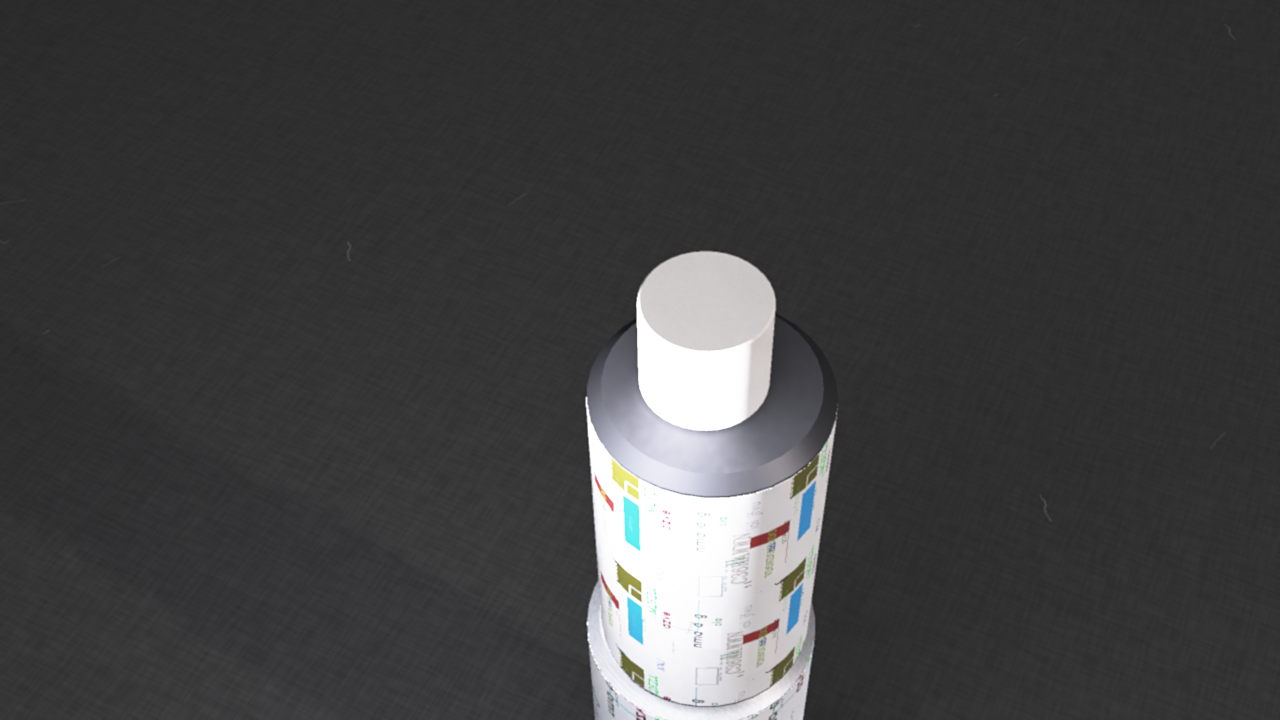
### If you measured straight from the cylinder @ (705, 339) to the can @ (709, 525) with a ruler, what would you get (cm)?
5.3

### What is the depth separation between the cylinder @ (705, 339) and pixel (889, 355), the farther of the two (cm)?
42.8

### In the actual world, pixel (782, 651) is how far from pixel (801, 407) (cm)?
10.1

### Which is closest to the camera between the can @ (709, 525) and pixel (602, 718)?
can @ (709, 525)

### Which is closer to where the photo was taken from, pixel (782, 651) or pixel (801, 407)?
pixel (801, 407)

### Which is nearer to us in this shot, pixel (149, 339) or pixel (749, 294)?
pixel (749, 294)

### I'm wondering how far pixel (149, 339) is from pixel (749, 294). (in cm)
51.9

